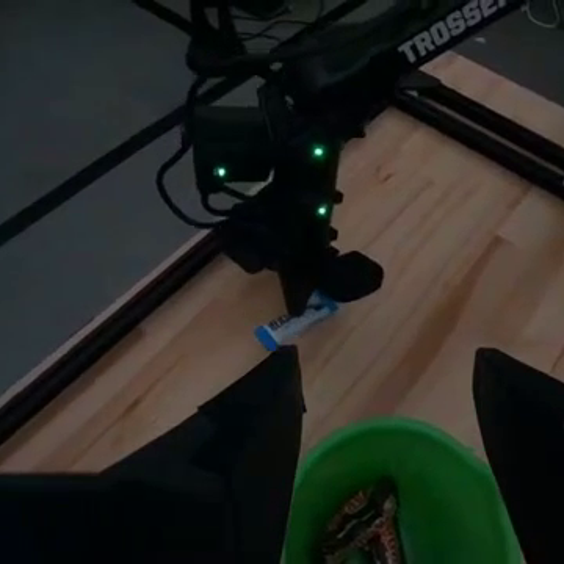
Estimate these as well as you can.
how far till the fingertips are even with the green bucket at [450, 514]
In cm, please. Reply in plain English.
I'd say 22.4 centimeters.
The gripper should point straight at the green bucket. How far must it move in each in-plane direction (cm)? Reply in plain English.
Shift 7.2 centimeters right and 25.7 centimeters down.
